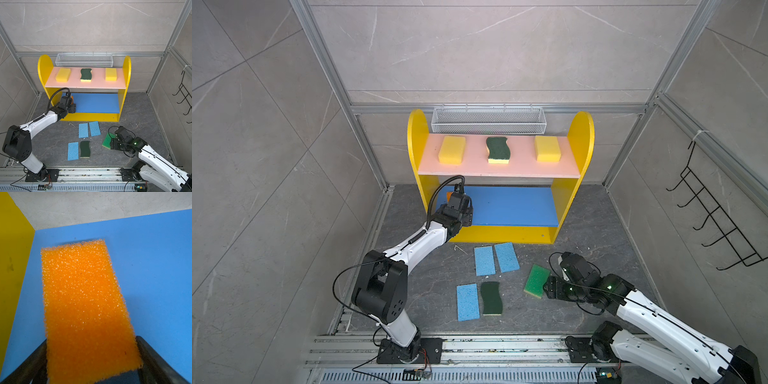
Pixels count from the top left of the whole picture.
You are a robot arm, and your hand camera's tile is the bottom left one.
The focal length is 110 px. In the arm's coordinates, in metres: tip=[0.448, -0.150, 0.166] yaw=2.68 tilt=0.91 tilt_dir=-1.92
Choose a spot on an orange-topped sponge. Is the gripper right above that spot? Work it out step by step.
Orange-topped sponge: pixel (82, 291)
Going straight down, the gripper lands at: (93, 344)
Error right in the picture ≈ -0.006 m
Error up in the picture ≈ 0.042 m
Picture right, in the arm's axes = (cos(yaw), sin(yaw)) = (cos(2.68), sin(2.68)) = (-0.895, 0.445)
Picture up, in the arm's axes = (-sin(yaw), cos(yaw)) = (-0.445, -0.895)
Move = error right × picture right + error up × picture up = -0.006 × (-0.895, 0.445) + 0.042 × (-0.445, -0.895) = (-0.013, -0.040) m
Goal = tip + move = (0.448, -0.150) + (-0.013, -0.040) = (0.435, -0.190) m
Distance to move = √((-0.013)² + (-0.040)²) = 0.042 m
Lined up (within 0.02 m)? 0.042 ≥ 0.02, so no
